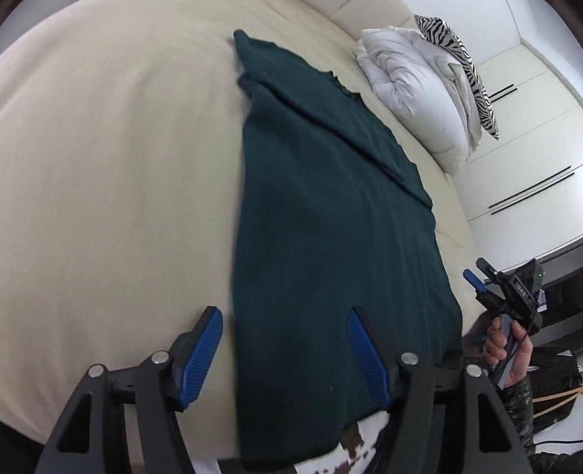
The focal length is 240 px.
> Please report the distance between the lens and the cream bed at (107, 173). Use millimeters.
About 99 mm
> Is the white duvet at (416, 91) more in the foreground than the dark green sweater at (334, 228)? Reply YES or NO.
NO
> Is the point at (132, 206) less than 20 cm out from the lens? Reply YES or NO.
YES
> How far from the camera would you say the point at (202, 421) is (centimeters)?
About 8.8 cm
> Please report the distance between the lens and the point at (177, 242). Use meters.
About 0.116 m
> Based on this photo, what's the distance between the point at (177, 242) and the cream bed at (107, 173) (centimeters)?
About 5.8 cm
